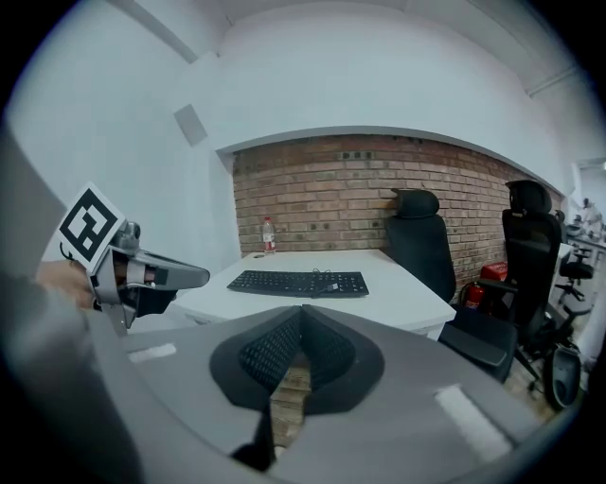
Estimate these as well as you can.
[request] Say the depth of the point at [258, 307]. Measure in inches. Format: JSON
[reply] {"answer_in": 13.8}
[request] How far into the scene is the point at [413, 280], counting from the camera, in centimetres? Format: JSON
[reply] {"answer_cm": 40.1}
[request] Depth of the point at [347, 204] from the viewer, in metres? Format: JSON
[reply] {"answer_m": 0.790}
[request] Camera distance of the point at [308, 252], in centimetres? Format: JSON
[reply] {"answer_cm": 84.0}
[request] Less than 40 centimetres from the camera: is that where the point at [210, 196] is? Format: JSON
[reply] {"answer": false}
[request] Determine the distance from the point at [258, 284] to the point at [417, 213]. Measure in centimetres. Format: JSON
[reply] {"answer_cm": 78.8}
